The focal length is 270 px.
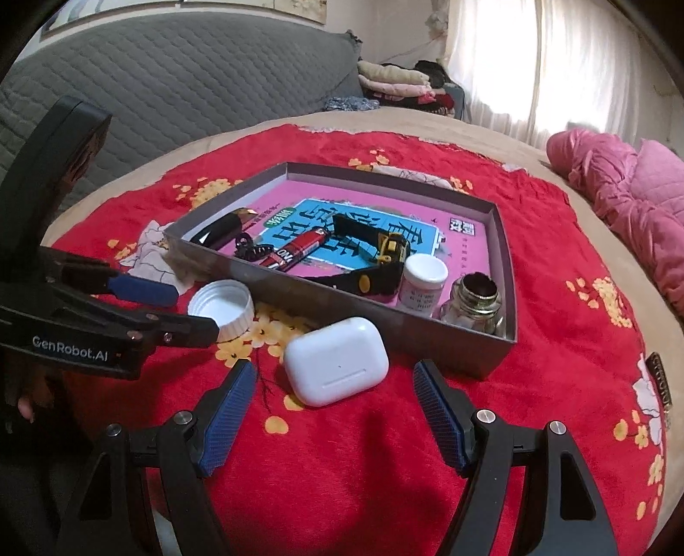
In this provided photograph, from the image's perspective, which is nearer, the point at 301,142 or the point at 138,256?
the point at 138,256

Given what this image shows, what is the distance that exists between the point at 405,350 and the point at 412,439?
0.186 ft

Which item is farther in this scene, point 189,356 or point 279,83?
point 279,83

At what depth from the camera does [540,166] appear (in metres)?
0.725

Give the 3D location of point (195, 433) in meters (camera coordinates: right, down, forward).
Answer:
(-0.045, 0.047, 0.061)

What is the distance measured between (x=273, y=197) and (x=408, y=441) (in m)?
0.315

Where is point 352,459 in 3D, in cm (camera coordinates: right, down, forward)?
(0.6, 9.2, 11.2)

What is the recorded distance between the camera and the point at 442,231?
0.898 ft

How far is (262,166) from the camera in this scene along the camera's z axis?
42.4cm

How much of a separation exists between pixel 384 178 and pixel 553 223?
30.0 centimetres

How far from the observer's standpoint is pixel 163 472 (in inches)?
1.65

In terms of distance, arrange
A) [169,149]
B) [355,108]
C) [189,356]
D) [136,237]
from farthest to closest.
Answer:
[355,108], [169,149], [136,237], [189,356]

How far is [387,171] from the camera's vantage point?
0.390 meters

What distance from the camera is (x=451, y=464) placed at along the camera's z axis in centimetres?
6.2

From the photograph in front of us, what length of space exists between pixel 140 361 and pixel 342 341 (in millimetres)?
103

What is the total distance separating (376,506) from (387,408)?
0.058 m

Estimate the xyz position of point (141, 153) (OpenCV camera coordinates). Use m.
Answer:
(-0.571, -0.369, 0.541)

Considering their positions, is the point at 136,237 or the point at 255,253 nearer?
the point at 255,253

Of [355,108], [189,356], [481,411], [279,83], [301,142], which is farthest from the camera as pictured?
[355,108]

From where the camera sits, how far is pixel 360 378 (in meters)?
0.141

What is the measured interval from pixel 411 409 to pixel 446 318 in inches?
2.55

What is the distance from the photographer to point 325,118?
2.993ft

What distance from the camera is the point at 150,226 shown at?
255 millimetres
